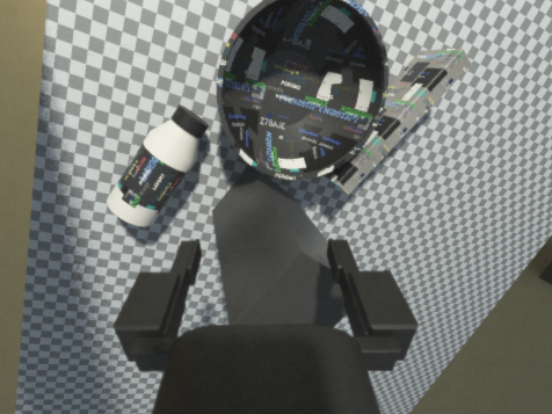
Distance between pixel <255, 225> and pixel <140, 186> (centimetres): 10 cm
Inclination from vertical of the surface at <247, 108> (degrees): 45 deg
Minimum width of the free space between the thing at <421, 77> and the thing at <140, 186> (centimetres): 13 cm
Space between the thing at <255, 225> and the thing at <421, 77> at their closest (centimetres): 4 cm
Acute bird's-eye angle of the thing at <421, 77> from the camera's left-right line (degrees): 47 deg
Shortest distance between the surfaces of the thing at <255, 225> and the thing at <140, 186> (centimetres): 5 cm
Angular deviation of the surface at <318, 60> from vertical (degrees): 48 deg
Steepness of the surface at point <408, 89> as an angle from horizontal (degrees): 90 deg
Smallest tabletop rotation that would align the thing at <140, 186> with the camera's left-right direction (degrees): 50 deg
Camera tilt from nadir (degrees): 31 deg
